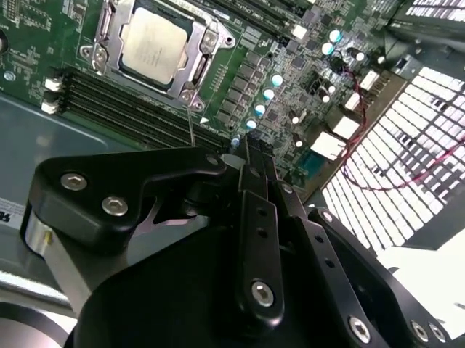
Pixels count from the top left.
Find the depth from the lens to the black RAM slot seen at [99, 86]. Around 229mm.
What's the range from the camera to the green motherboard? About 222mm.
